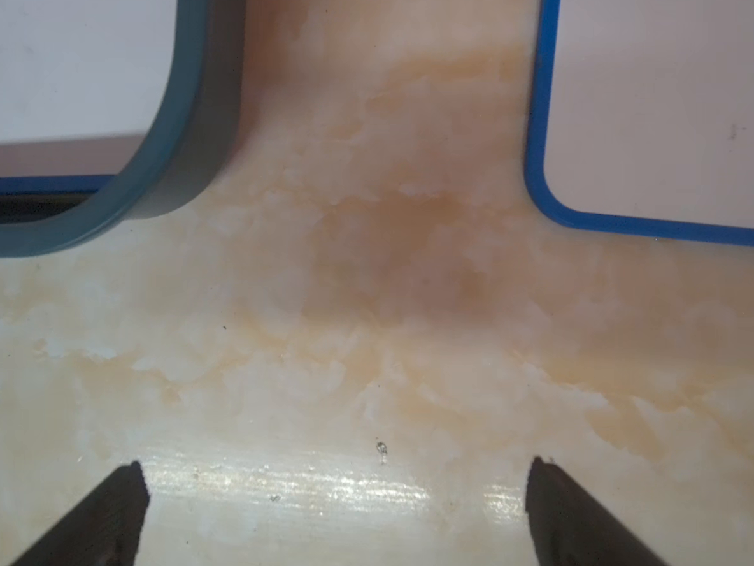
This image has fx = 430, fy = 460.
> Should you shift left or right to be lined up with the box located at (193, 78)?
left
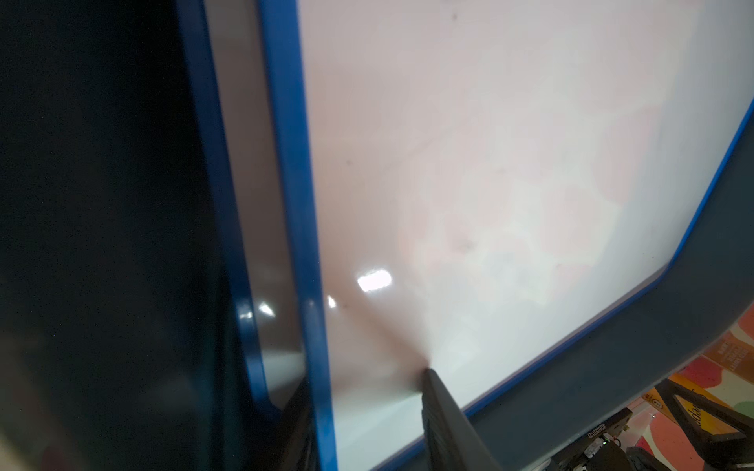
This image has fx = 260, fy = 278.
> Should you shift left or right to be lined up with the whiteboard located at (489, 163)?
right
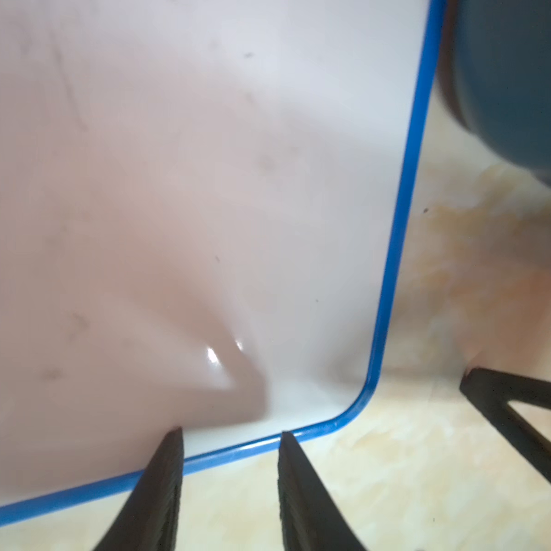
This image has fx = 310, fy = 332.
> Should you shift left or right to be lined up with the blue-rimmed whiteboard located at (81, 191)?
left
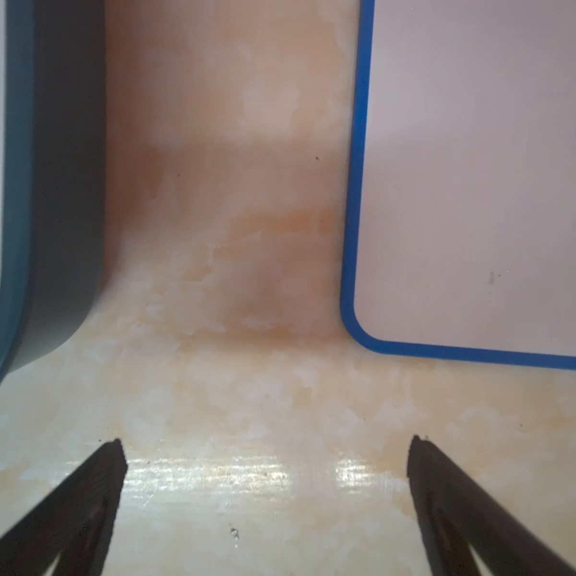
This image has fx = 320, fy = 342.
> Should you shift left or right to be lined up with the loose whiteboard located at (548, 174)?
right
